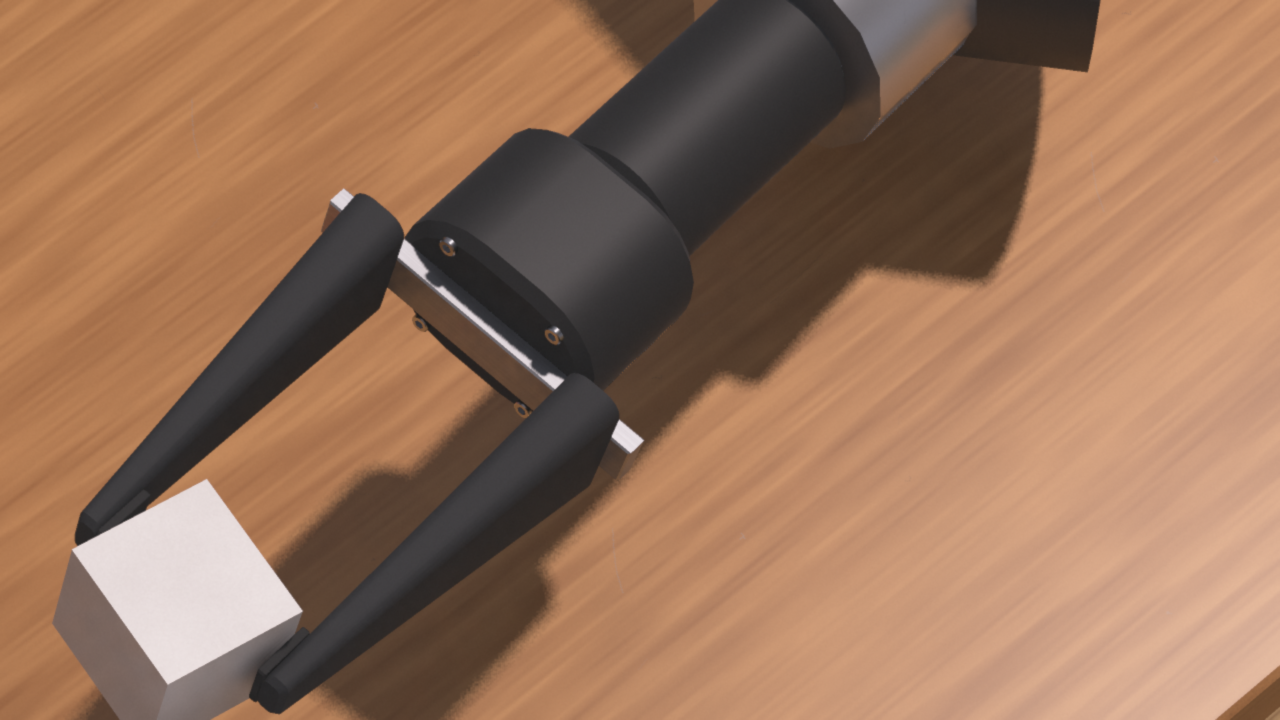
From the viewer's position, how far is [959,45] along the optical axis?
1313mm

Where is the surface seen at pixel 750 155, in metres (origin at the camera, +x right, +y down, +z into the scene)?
(0.028, -0.051, 1.259)

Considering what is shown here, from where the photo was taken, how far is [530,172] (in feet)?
4.035

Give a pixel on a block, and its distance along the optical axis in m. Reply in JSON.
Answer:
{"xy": [174, 610], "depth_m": 1.152}

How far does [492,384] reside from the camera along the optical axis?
1248 millimetres

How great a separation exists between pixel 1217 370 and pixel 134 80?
1.019ft

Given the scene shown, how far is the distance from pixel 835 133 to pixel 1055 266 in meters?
0.102

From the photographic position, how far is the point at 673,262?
123.3cm

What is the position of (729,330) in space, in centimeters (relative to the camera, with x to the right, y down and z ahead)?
(2.4, -0.8, 136.5)

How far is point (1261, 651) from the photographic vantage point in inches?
52.05

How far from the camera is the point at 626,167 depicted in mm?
1240

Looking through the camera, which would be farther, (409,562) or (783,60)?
(783,60)

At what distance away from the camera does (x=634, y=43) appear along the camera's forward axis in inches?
55.44

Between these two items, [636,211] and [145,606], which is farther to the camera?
[636,211]

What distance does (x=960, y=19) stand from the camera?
4.262 ft

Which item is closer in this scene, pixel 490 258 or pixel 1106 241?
pixel 490 258

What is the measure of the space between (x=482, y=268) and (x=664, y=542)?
0.144 meters

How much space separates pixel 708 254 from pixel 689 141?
0.429 ft
